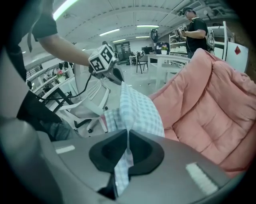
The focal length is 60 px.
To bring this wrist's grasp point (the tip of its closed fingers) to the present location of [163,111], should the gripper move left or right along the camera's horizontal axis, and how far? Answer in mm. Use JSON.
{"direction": "right", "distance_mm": 152}

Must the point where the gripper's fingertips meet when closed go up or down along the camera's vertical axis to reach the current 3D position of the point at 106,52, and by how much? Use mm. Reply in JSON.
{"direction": "up", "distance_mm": 223}

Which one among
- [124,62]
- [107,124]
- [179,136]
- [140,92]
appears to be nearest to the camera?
[107,124]

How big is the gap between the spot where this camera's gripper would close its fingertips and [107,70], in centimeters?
23.6

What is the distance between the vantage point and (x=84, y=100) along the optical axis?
1.291ft

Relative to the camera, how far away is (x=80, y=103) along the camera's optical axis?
0.369 m

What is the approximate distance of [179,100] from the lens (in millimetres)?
237

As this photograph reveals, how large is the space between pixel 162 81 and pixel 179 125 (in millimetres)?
1826

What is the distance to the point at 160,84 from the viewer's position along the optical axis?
5.202 ft

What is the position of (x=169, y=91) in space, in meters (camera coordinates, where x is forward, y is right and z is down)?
(0.252, 0.188, -0.038)

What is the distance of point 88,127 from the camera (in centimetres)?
74.9

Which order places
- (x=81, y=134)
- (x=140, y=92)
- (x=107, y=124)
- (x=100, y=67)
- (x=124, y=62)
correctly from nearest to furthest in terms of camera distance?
(x=100, y=67)
(x=107, y=124)
(x=81, y=134)
(x=140, y=92)
(x=124, y=62)

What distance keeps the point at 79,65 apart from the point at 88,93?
9.50 inches

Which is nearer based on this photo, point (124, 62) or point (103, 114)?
point (103, 114)

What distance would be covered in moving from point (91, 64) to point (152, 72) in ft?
9.378

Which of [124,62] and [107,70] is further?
[124,62]

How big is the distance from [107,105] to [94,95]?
2.356 ft

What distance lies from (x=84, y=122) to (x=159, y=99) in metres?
1.183

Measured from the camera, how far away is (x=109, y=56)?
0.193 meters

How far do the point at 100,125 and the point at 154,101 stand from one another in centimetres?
89.5

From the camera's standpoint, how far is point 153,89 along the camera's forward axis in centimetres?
145.1

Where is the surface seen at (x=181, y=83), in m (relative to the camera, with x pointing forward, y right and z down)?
(0.230, 0.249, -0.079)

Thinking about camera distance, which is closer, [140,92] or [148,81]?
[140,92]

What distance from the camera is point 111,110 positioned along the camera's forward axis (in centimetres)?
24.6

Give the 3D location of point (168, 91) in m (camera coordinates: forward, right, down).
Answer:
(0.255, 0.181, -0.038)

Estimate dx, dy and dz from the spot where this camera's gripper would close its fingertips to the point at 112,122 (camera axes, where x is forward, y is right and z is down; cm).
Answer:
(11.2, -5.9, 3.4)

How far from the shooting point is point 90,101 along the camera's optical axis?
0.439m
